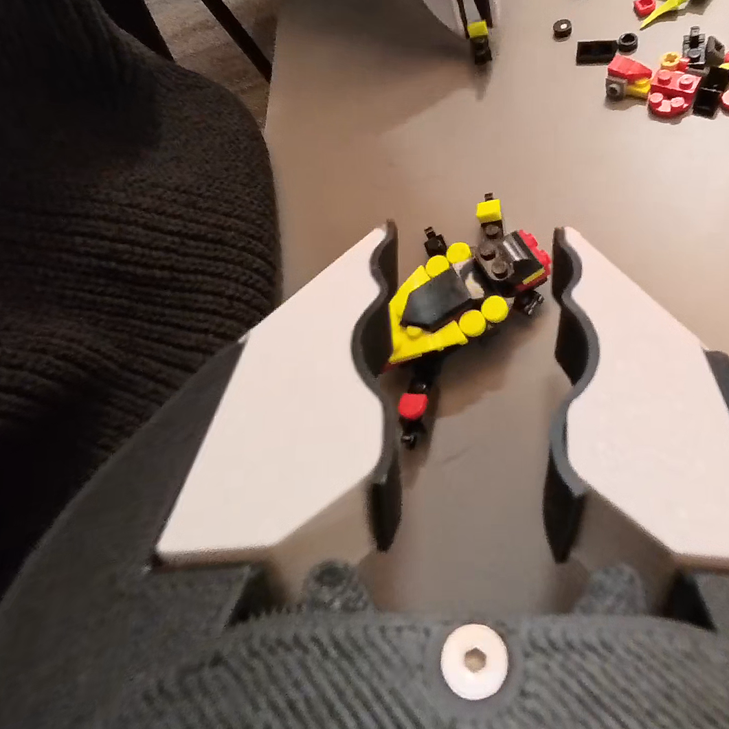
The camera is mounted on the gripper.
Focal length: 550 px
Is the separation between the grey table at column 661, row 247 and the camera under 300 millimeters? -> yes
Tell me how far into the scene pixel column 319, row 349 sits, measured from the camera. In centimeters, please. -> 9.6
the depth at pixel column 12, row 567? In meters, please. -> 0.178
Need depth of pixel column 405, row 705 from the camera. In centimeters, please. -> 5.3
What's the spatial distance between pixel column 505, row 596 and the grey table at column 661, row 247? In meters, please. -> 0.116
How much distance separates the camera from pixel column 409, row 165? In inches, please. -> 8.6
